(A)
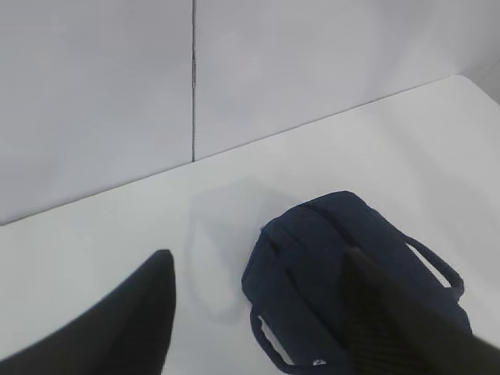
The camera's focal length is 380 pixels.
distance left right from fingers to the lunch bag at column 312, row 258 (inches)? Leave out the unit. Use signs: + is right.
2.4
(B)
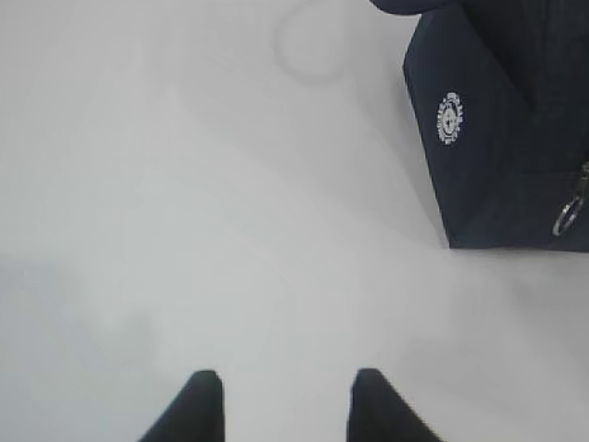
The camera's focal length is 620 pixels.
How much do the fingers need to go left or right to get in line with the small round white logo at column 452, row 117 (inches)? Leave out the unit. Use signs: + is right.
4.4
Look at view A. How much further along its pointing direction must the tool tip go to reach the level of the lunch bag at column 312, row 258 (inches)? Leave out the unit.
9.4
